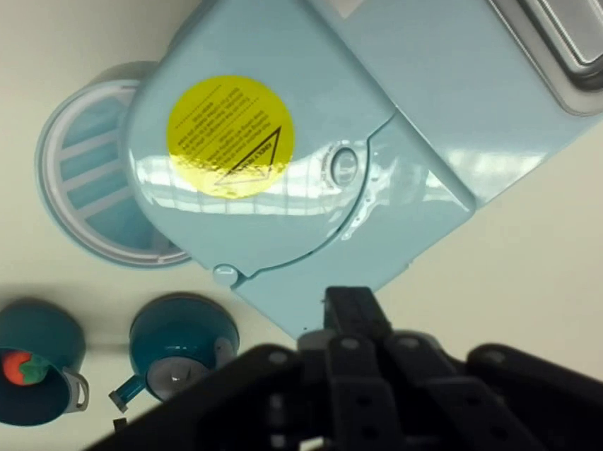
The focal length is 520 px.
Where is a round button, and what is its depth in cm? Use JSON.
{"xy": [343, 166], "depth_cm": 27.0}
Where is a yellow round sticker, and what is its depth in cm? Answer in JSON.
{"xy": [230, 133], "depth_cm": 26.1}
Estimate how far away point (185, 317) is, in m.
0.549
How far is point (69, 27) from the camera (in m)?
0.424
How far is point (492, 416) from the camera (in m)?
0.093
